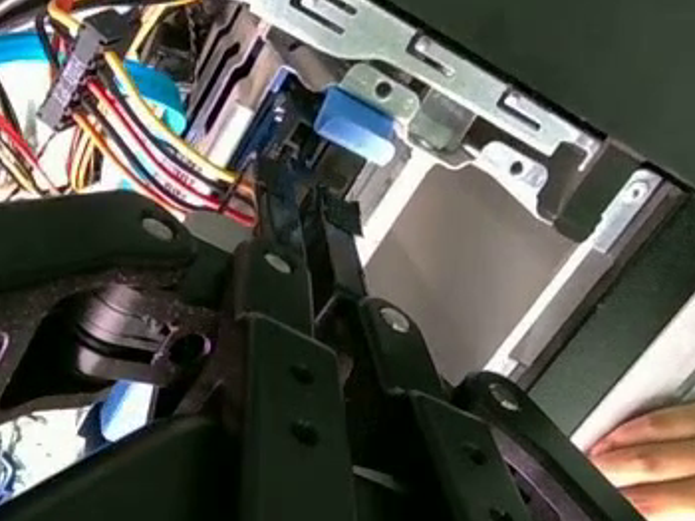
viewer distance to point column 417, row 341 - 4.9 in.
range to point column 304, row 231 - 5.9 in.
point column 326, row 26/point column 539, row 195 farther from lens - Point column 539, row 195.
